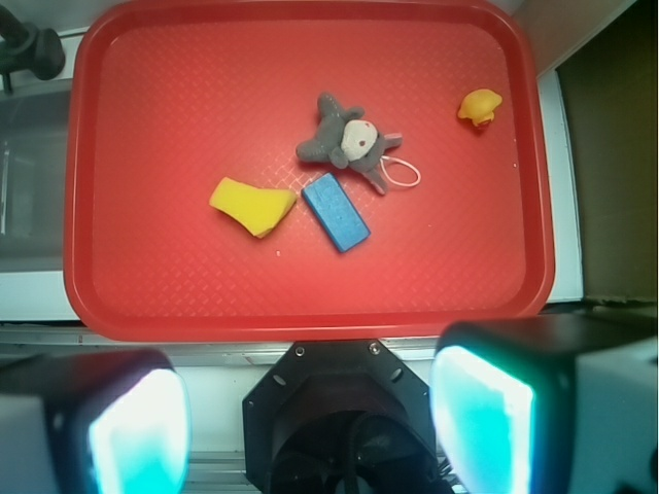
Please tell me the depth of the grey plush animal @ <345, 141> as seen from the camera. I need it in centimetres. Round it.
around 26 cm

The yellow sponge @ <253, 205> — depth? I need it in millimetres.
around 256 mm

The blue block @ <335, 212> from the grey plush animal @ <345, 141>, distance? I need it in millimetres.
around 55 mm

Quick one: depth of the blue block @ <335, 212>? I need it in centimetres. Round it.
around 27 cm

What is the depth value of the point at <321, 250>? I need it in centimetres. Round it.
around 28 cm

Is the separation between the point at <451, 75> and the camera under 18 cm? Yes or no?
no

